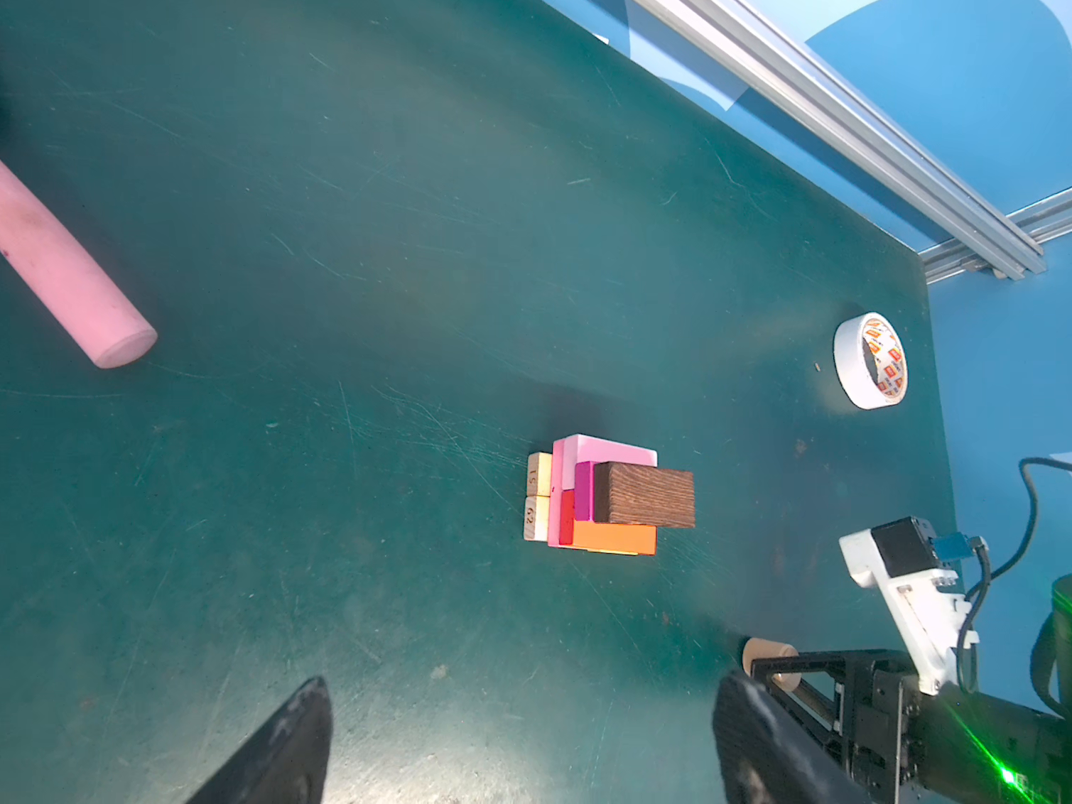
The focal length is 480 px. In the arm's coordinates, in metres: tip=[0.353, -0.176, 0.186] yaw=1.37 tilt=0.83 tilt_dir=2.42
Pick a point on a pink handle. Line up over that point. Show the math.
Pink handle: at (71, 284)
Where the gripper would land: (355, 596)
Error right in the image: about -0.122 m
Error up in the image: about 0.118 m
Image right, in the arm's axes = (cos(yaw), sin(yaw)) = (cos(1.37), sin(1.37)) = (0.199, 0.980)
Image up, in the arm's axes = (-sin(yaw), cos(yaw)) = (-0.980, 0.199)
Move = error right * image right + error up * image up = -0.122 * (0.199, 0.980) + 0.118 * (-0.980, 0.199) = (-0.140, -0.096) m
Target = tip + move = (0.353, -0.176) + (-0.140, -0.096) = (0.213, -0.272) m
Distance to move = sqrt((-0.140)^2 + (-0.096)^2) = 0.170 m
Lined up before moving (within 0.02 m)? 0.170 >= 0.02, so no
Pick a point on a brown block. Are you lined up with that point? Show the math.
Brown block: at (639, 494)
Where the gripper would land: (355, 596)
Error right in the image: about 0.124 m
Error up in the image: about 0.047 m
Image right, in the arm's axes = (cos(yaw), sin(yaw)) = (cos(1.37), sin(1.37)) = (0.199, 0.980)
Image up, in the arm's axes = (-sin(yaw), cos(yaw)) = (-0.980, 0.199)
Move = error right * image right + error up * image up = 0.124 * (0.199, 0.980) + 0.047 * (-0.980, 0.199) = (-0.021, 0.131) m
Target = tip + move = (0.353, -0.176) + (-0.021, 0.131) = (0.332, -0.045) m
Distance to move = sqrt((-0.021)^2 + 0.131^2) = 0.133 m
Lined up (within 0.02 m)? 0.133 >= 0.02, so no
